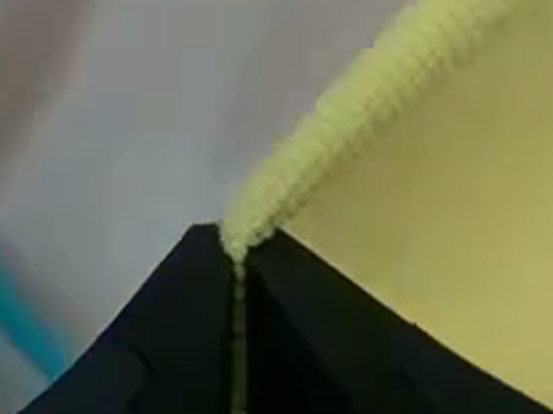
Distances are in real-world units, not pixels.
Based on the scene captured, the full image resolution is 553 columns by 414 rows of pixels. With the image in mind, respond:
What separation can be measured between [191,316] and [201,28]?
0.502 ft

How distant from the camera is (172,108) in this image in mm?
218

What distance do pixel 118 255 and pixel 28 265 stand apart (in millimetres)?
24

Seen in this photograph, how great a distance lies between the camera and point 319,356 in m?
0.073

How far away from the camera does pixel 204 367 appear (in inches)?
2.74

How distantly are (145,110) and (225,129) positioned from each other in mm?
22

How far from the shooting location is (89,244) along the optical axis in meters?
0.215

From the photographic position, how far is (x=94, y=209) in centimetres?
21.7

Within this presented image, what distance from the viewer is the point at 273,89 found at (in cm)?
21.6

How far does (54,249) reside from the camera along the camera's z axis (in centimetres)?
21.6

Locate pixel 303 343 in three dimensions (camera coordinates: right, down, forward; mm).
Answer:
(2, 11, 76)

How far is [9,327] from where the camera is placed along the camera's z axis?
0.689 feet

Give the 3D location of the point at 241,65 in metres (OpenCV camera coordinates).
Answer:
(-0.009, -0.036, 0.217)

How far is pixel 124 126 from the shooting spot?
21.9cm

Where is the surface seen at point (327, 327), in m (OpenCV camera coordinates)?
(0.004, 0.010, 0.078)
